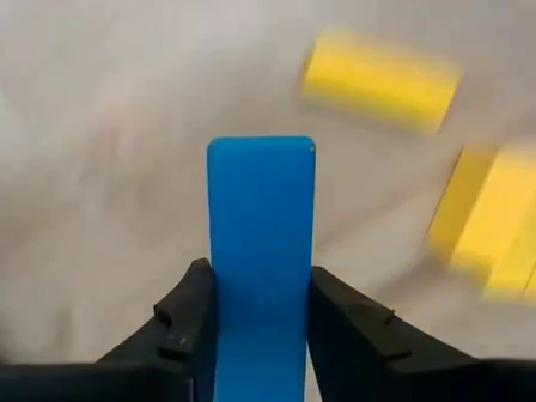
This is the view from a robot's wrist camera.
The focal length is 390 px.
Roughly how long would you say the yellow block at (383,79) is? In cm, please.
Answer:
7.3 centimeters
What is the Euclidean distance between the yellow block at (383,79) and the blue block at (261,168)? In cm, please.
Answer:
14.3 centimeters
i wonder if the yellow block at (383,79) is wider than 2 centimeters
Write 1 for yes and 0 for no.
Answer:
1
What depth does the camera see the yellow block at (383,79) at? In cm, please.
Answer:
19.6 centimeters
